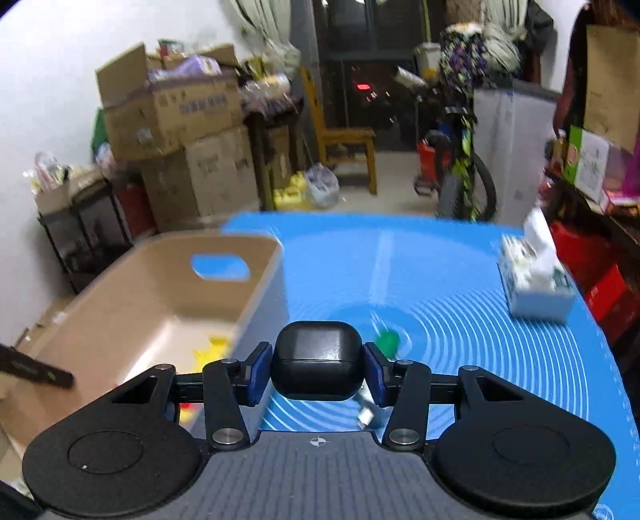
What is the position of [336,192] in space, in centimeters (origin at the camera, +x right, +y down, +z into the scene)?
(11.2, -55.7, 179.4)

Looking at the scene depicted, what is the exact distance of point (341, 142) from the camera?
1786 millimetres

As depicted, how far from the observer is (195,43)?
115.8 centimetres

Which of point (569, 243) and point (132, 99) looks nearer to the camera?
point (132, 99)

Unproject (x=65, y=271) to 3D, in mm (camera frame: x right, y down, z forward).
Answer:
(-1000, -42, 871)

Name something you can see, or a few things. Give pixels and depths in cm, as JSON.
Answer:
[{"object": "white charger", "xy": [366, 414], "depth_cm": 23.1}, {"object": "black earbud case", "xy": [318, 360], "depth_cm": 11.6}, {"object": "beige bin", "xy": [160, 288], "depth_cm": 35.5}, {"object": "tissue box", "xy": [534, 280], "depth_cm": 29.6}]

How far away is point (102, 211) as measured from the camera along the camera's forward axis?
892mm

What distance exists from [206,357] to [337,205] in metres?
1.671

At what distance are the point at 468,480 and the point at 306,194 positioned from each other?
1.720 metres

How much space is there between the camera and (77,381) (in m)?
0.224

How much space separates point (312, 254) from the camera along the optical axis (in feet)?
1.629

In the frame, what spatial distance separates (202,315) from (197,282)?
4.6 cm

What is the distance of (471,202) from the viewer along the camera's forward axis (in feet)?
2.663

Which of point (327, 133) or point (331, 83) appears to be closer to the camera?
point (327, 133)

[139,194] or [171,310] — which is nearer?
[171,310]

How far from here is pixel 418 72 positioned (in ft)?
7.181

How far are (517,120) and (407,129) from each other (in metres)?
1.960

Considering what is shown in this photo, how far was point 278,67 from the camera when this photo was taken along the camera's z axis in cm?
141.5
